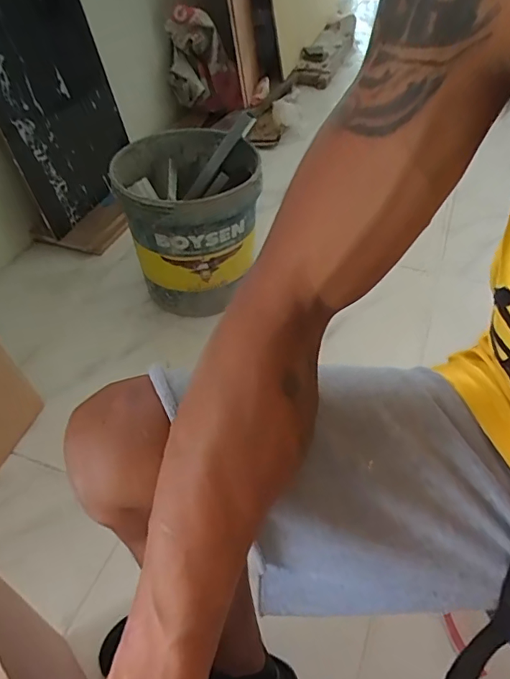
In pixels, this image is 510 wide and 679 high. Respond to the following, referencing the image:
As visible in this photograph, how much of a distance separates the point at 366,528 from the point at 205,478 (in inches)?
5.68

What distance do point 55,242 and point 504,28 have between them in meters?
1.15

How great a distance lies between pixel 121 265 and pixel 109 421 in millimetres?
925

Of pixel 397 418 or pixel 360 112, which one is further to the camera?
pixel 397 418

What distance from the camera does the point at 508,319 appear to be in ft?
0.97

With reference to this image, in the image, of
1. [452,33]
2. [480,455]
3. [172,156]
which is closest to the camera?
[452,33]

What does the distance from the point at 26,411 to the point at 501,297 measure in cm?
82.9

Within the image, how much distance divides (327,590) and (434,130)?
1.128ft

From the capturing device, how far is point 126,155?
3.132 ft

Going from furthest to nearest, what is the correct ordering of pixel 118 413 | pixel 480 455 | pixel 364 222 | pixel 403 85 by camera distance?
1. pixel 480 455
2. pixel 118 413
3. pixel 364 222
4. pixel 403 85

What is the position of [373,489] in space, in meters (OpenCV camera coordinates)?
(0.085, 0.107, 0.350)

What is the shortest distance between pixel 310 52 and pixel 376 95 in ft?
7.52

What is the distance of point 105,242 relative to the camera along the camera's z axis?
4.076 feet

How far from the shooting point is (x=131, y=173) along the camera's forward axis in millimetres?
974

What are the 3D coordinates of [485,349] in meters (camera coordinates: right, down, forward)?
(0.209, 0.009, 0.445)

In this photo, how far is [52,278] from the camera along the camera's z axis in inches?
43.99

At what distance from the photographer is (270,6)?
2316 mm

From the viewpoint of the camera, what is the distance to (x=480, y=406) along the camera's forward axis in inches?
15.82

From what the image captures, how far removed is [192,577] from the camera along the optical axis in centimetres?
25.8

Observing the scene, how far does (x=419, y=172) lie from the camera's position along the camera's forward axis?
23.7cm

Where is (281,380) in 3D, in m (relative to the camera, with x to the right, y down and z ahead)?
(0.015, 0.024, 0.286)

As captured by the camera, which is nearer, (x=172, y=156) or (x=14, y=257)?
(x=172, y=156)

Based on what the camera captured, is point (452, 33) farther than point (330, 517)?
No
